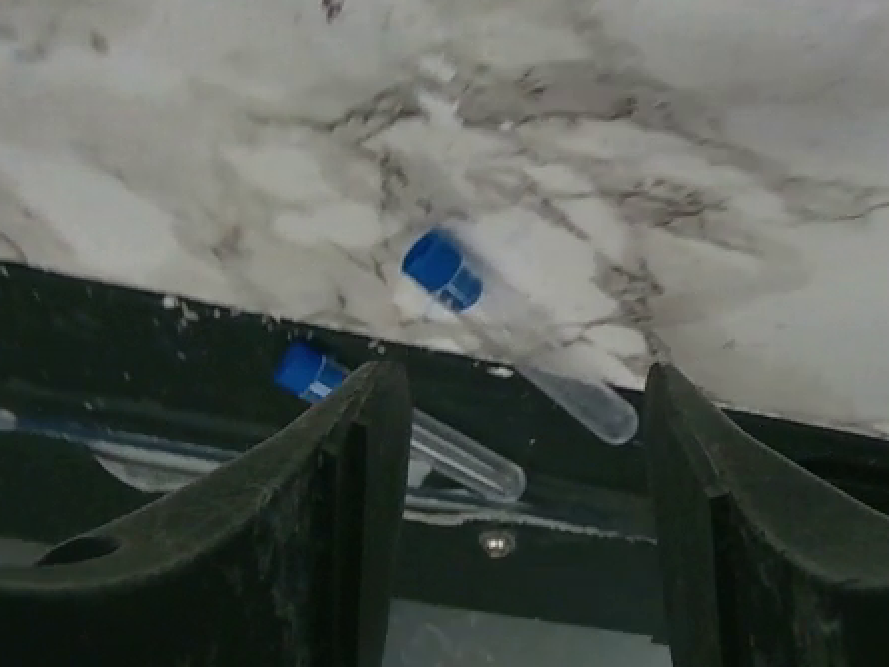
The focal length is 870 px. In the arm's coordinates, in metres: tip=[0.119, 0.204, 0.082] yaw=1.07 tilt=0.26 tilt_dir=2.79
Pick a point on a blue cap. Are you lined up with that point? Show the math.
Blue cap: at (435, 267)
Spot straight below the gripper: (545, 175)
Gap right in the picture ≈ -0.027 m
Gap up in the picture ≈ -0.023 m
Picture right, in the arm's axes = (cos(yaw), sin(yaw)) = (cos(1.07), sin(1.07)) = (0.480, 0.877)
Picture up, in the arm's axes = (-sin(yaw), cos(yaw)) = (-0.877, 0.480)
Move = gap right · picture right + gap up · picture up = -0.027 · (0.480, 0.877) + (-0.023) · (-0.877, 0.480) = (0.007, -0.035) m
Target = tip + move = (0.119, 0.204) + (0.007, -0.035) = (0.126, 0.169) m
Distance to move = √(0.007² + (-0.035)²) = 0.036 m
Lined up (within 0.02 m)? 0.036 ≥ 0.02, so no
